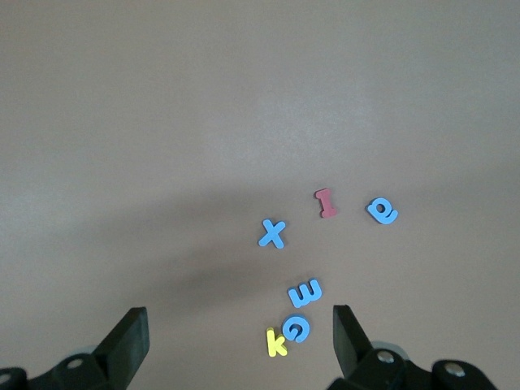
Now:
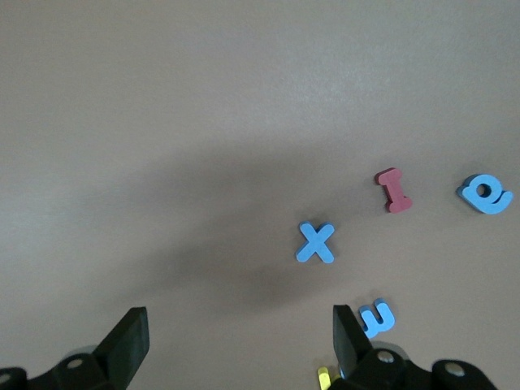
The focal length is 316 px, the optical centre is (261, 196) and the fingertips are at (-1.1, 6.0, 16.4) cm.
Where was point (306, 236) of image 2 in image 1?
[266, 228]
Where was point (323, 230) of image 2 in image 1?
[278, 225]
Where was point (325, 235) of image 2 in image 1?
[279, 228]
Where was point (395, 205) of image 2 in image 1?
[325, 213]
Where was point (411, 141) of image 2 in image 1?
[338, 172]
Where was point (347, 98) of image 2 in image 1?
[300, 141]
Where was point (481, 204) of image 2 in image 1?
[379, 217]
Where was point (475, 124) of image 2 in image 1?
[378, 166]
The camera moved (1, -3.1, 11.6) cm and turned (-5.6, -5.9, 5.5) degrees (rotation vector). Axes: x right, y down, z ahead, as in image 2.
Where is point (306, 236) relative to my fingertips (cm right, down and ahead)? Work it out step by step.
Same point in image 1: (266, 228)
Lens distortion: small
Without the rotation = (266, 228) rotated by (5.6, 5.9, -5.5) degrees = (300, 195)
Shift in y = 195 - 236 = -41 px
Pixels from centre = 195 - 196 = -1 px
Depth = (focal length × move down - pixels from centre × move ahead) / shift = (316 × (-3.1) - (-1) × 11.6) / (-41) = (-979.6 - (-11.6)) / (-41) = -968 / (-41) = 23.6 cm
Right of the camera = (x - centre x) × depth / focal length = (306 - 261) × 23.6 / 316 = 3.4 cm
Down from the camera = (y - centre y) × depth / focal length = (236 - 196) × 23.6 / 316 = 3.0 cm
Offset = (right, down, depth) - fingertips = (3.4, 3.0, 23.6) - (-1.1, 6.0, 16.4) = (4.5, -3.0, 7.2) cm
Between the fingers? no
